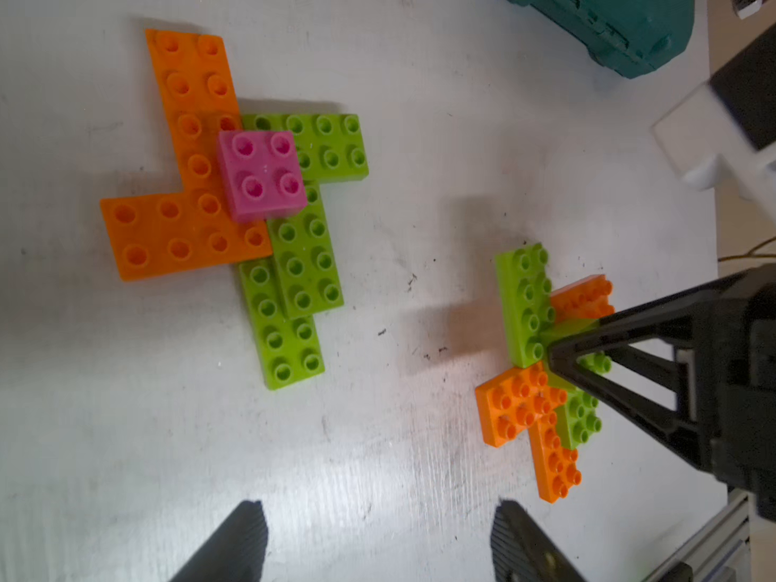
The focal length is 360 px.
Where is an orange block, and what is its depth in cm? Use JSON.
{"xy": [518, 399], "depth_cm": 22.6}
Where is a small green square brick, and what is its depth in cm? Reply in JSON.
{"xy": [284, 337], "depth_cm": 18.2}
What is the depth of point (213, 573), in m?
0.068
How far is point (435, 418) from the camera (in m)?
0.247
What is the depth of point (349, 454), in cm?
21.6
